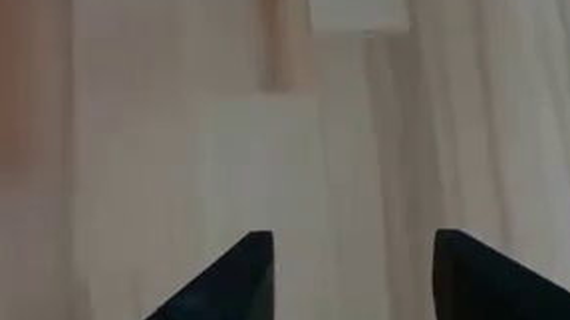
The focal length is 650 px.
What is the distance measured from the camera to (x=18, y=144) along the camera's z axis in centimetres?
22.8

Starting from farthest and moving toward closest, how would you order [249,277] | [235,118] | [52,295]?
1. [235,118]
2. [52,295]
3. [249,277]

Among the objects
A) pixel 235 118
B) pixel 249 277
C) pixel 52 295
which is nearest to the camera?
pixel 249 277

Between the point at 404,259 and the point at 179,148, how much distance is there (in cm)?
9.3

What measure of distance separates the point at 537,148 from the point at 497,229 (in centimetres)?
3.9

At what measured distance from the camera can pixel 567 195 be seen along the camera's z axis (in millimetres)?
261

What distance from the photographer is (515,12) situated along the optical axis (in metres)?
0.275

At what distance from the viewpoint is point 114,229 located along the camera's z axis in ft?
0.746

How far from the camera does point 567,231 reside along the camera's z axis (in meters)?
0.257

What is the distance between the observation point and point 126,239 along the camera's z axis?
0.227 m

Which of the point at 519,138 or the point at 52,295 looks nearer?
the point at 52,295

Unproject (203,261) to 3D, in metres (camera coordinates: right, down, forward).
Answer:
(-0.029, 0.036, 0.231)

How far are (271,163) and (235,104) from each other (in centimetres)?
2.6

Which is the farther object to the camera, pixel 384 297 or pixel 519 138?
pixel 519 138

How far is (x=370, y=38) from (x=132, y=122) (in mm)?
100

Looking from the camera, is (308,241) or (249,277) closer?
(249,277)

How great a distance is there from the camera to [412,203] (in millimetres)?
249

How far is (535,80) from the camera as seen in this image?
27.0cm

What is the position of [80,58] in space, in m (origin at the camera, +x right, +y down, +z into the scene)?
(-0.076, -0.038, 0.238)

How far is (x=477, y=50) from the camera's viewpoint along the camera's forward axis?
0.268m

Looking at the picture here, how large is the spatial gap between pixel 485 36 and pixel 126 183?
0.159 metres

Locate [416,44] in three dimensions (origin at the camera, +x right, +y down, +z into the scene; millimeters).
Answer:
(54, -47, 264)

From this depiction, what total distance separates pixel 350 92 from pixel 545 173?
0.087 meters
